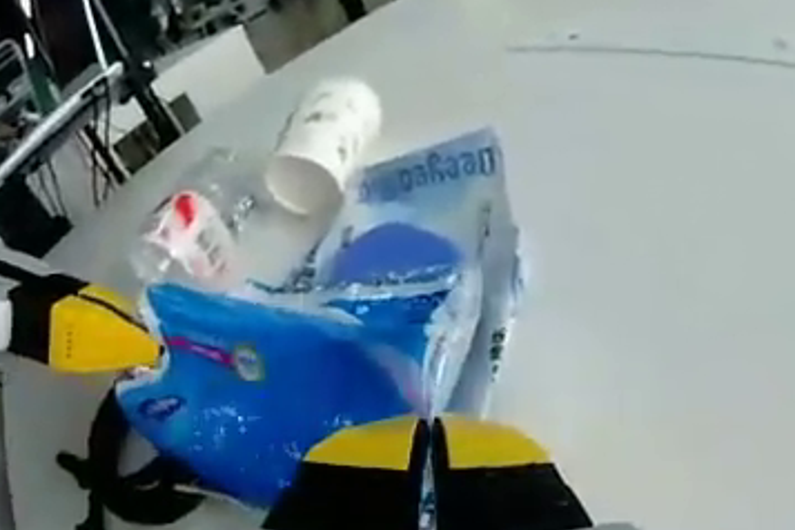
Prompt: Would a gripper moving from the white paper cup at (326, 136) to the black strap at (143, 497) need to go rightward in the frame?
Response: No

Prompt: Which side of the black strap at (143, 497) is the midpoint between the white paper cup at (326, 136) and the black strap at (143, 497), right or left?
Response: Right

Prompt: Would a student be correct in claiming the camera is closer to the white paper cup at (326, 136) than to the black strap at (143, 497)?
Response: No

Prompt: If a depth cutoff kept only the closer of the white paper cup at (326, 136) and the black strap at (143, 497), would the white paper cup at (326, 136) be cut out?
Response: Yes

